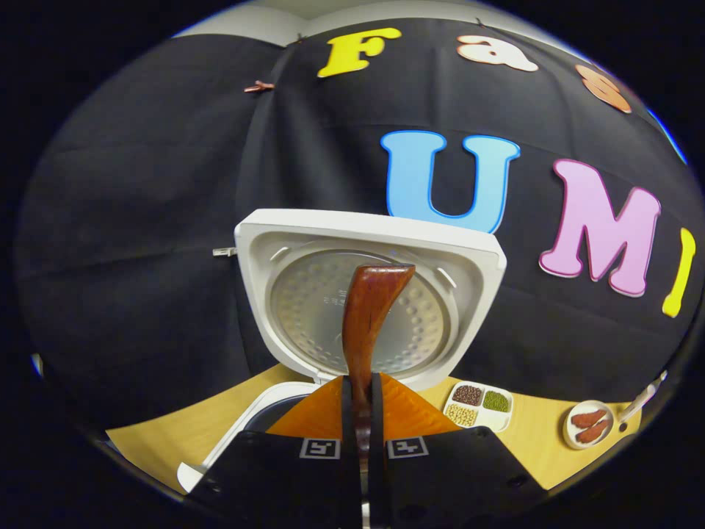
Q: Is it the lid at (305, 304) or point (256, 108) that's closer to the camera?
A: The lid at (305, 304).
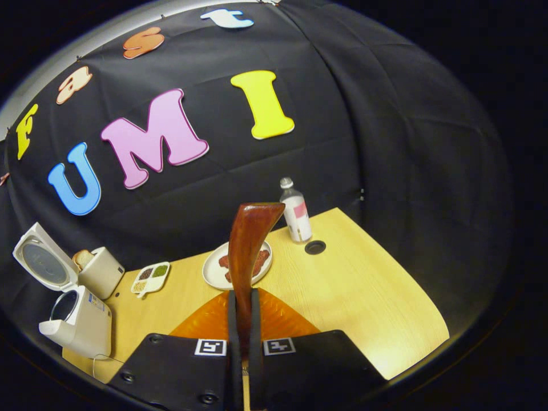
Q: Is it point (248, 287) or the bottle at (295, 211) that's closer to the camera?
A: Point (248, 287).
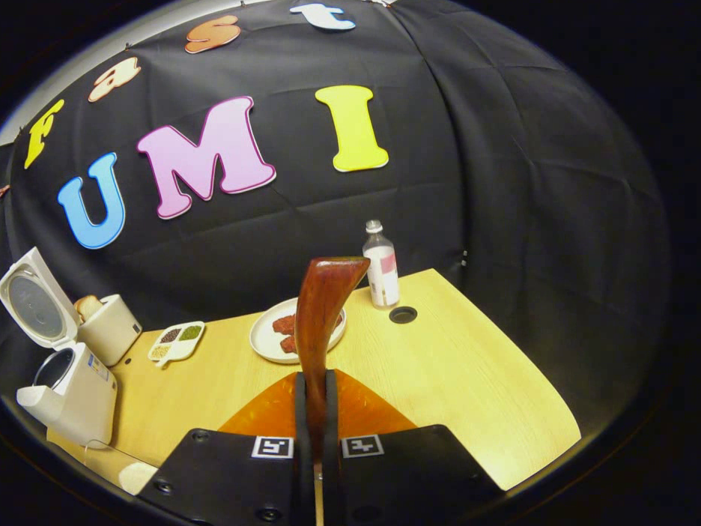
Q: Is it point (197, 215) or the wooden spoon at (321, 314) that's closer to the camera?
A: The wooden spoon at (321, 314).
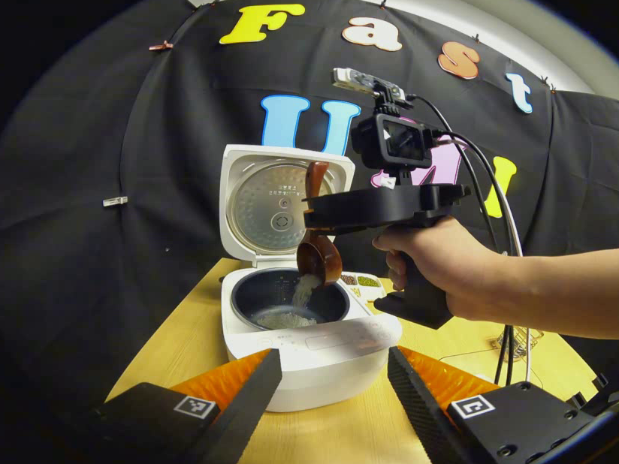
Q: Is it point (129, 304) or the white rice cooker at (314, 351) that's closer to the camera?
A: The white rice cooker at (314, 351).
